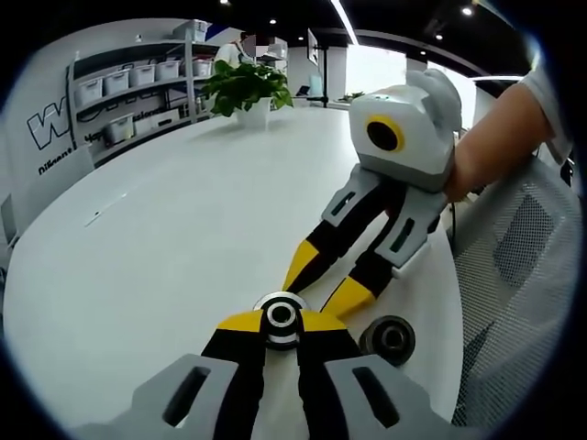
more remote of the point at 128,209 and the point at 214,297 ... The point at 128,209
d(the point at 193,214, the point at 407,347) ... 0.281m
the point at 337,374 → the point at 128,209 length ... 0.376m
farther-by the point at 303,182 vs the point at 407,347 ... 0.218m
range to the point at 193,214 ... 0.246m
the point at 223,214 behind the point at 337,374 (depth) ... 0.196m
